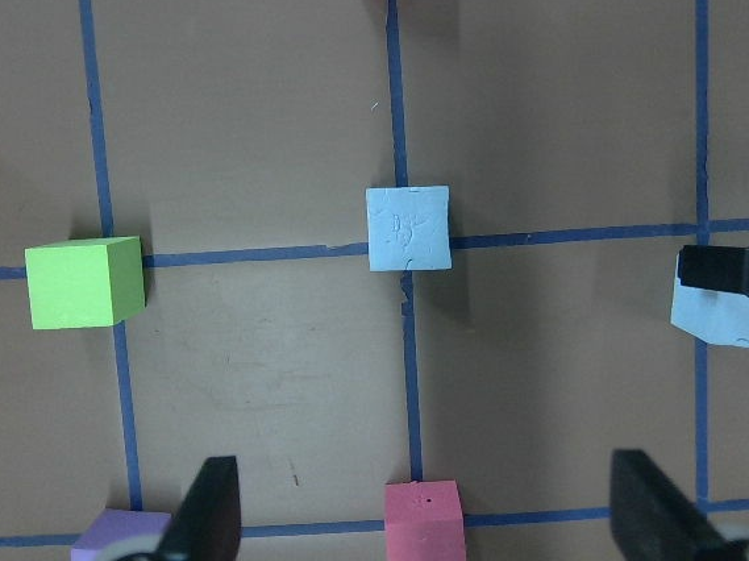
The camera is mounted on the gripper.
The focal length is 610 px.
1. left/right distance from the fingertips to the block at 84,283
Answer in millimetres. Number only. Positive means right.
-223
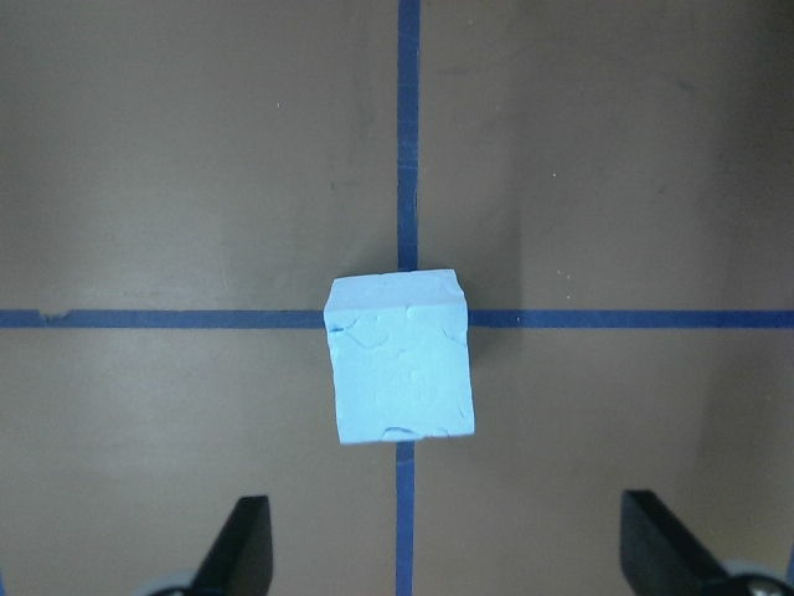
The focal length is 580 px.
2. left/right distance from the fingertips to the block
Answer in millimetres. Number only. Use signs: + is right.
-14
